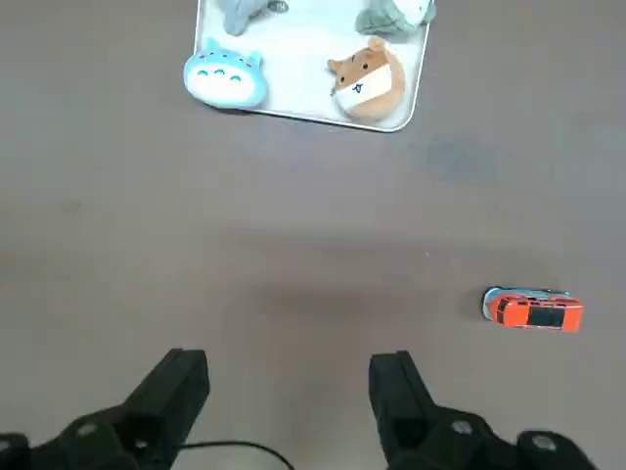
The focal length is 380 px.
the spot at pixel [595, 30] z distance from camera (cm) ... 51
the spot at pixel [290, 90] camera distance (cm) ... 52
the spot at pixel [230, 406] depth value (cm) ... 61
true distance the spot at pixel [380, 351] to the spot at pixel [175, 191] (cm) ... 39
depth at the spot at pixel [380, 351] (cm) ... 59
the spot at pixel [175, 191] camera depth (cm) ... 55
lens-to-spot at pixel [343, 151] distance (cm) ... 54
the spot at pixel [371, 353] range from camera (cm) ... 59
